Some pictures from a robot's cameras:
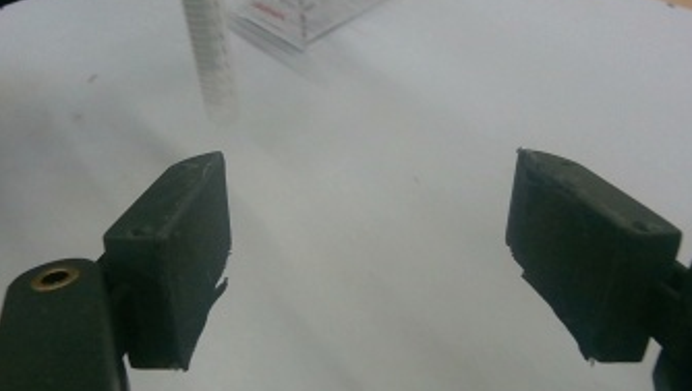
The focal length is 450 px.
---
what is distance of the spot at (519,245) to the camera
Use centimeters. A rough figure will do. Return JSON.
{"estimate_cm": 10}
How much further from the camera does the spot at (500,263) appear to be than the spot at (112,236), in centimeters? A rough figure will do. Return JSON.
{"estimate_cm": 14}
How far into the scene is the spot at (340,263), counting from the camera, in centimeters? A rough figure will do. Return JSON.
{"estimate_cm": 21}
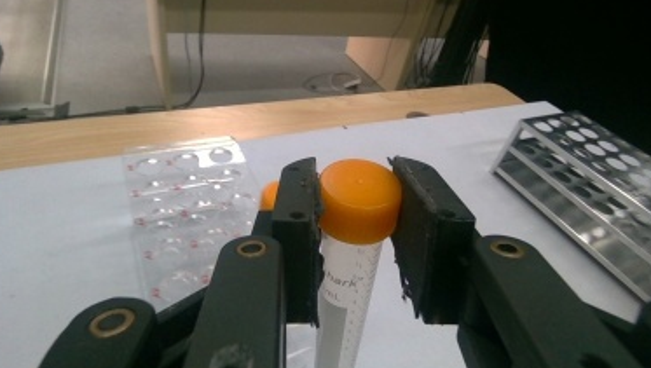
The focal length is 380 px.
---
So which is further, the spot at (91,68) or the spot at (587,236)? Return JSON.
{"estimate": "spot at (91,68)"}
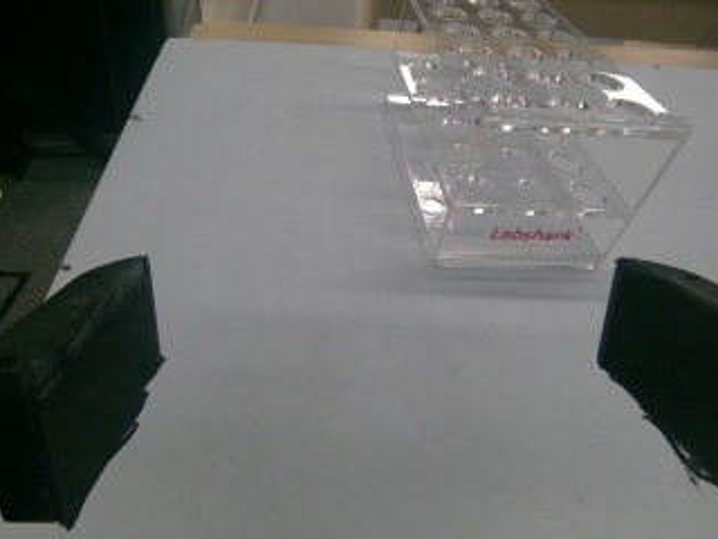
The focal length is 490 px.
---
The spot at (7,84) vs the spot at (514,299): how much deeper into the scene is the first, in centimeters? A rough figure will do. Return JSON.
{"estimate_cm": 87}
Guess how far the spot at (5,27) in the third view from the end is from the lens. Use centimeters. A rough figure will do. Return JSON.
{"estimate_cm": 35}
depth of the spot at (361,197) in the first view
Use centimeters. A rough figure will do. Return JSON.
{"estimate_cm": 24}
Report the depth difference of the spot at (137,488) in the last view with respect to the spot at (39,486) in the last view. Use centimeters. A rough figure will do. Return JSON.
{"estimate_cm": 8}
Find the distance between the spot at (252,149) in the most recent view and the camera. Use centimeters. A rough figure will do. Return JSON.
{"estimate_cm": 27}
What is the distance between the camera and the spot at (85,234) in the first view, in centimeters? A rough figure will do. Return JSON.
{"estimate_cm": 22}
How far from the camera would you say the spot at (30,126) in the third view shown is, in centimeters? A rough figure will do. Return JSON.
{"estimate_cm": 127}
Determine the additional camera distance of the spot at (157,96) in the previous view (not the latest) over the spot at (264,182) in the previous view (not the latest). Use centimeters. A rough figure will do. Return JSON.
{"estimate_cm": 127}
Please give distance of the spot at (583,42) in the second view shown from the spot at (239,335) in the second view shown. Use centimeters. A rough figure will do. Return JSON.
{"estimate_cm": 139}
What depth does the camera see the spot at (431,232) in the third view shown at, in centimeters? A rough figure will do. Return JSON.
{"estimate_cm": 23}
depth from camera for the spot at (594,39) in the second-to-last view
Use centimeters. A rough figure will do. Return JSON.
{"estimate_cm": 110}
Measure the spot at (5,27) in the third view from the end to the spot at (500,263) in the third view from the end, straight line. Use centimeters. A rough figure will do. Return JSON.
{"estimate_cm": 40}
